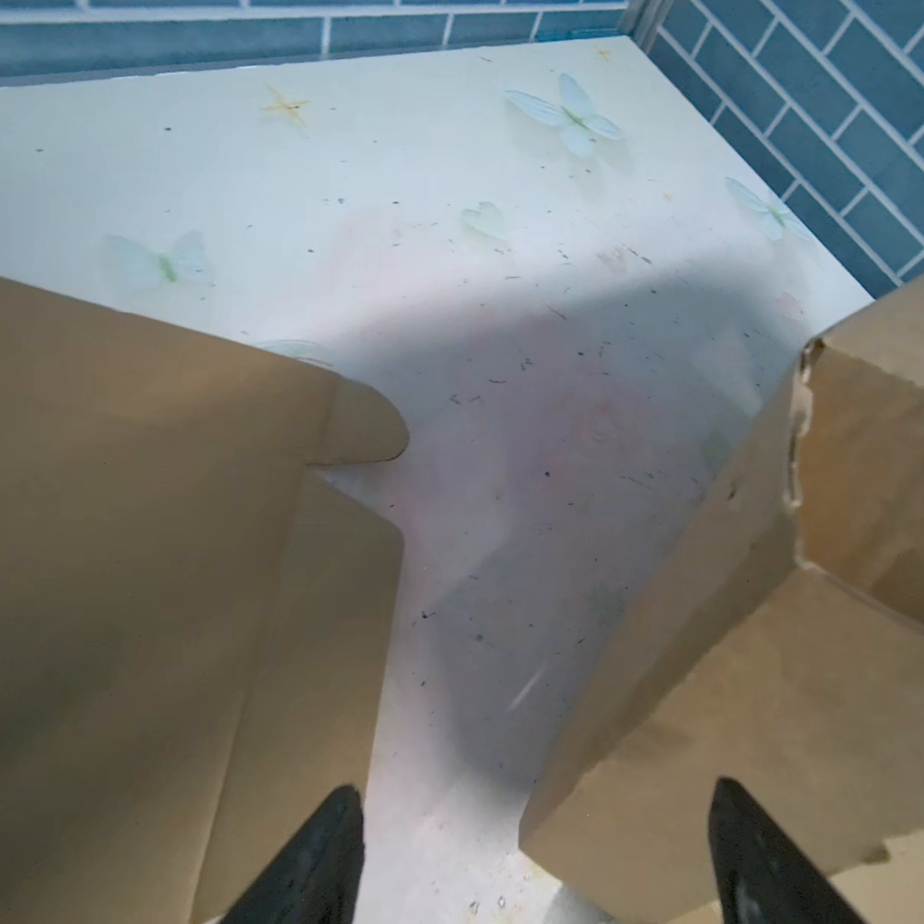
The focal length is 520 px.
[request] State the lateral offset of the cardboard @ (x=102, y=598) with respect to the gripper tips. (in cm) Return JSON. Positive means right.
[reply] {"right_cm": -15.1}
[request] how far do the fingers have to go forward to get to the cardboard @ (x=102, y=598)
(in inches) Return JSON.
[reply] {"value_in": 3.6}
